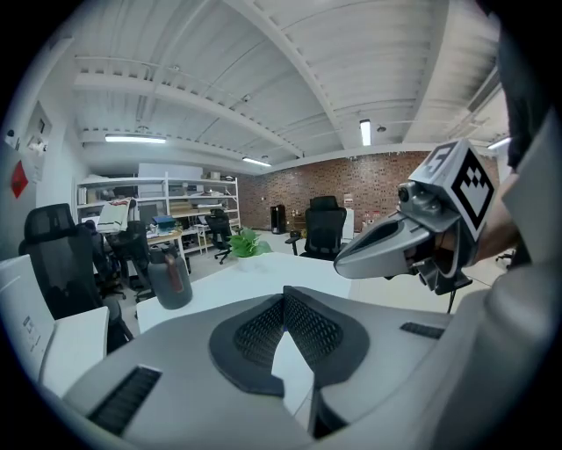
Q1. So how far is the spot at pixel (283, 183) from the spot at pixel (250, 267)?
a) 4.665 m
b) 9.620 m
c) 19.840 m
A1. a

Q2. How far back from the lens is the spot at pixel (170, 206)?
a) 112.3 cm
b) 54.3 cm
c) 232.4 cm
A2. c

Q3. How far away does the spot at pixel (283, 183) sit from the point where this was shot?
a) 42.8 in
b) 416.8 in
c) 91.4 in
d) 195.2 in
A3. d

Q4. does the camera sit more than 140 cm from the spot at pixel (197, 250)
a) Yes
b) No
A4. a

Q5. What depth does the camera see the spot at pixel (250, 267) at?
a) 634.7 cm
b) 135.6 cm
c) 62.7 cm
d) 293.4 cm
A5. c

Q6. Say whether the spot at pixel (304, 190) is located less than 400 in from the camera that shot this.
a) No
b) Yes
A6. b

